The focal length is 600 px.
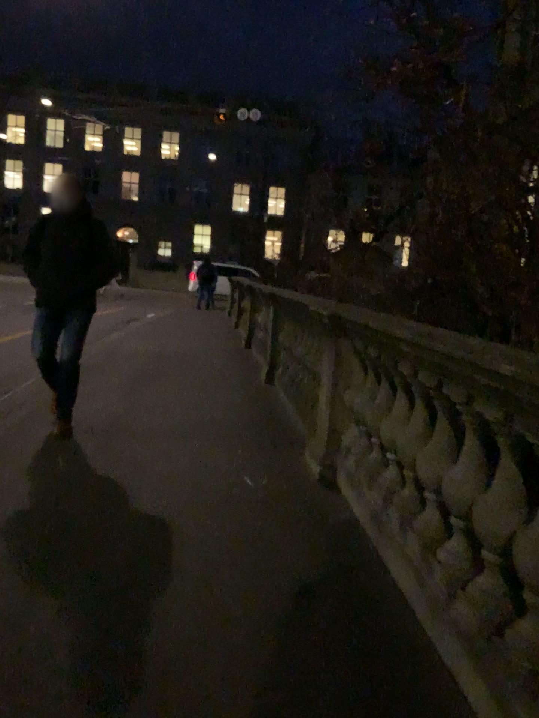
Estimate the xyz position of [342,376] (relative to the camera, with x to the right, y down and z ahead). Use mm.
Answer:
(475, 159, 3867)

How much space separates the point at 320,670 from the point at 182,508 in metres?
1.40

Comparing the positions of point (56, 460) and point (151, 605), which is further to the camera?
point (56, 460)

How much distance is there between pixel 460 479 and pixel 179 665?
1144 millimetres

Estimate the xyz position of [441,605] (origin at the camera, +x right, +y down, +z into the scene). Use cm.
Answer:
(61, 91, 214)

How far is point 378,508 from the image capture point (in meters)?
2.97

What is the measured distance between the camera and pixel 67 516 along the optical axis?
3000 millimetres

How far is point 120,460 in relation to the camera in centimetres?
389

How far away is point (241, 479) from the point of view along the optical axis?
3.65 metres

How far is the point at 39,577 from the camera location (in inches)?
95.0

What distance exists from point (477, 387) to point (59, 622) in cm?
166

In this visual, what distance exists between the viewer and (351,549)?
2812 millimetres

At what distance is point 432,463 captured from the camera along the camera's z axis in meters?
2.48

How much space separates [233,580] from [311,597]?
1.09 ft

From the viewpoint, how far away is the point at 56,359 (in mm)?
4367

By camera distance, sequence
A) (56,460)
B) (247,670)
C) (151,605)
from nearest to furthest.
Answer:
(247,670), (151,605), (56,460)

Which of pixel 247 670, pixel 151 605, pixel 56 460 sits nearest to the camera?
pixel 247 670

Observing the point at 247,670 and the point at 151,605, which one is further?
the point at 151,605

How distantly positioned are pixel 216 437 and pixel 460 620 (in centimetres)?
276

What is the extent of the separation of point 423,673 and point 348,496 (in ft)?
4.36

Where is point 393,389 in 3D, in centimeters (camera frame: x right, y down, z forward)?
(66, 20, 317)

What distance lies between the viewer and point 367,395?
136 inches
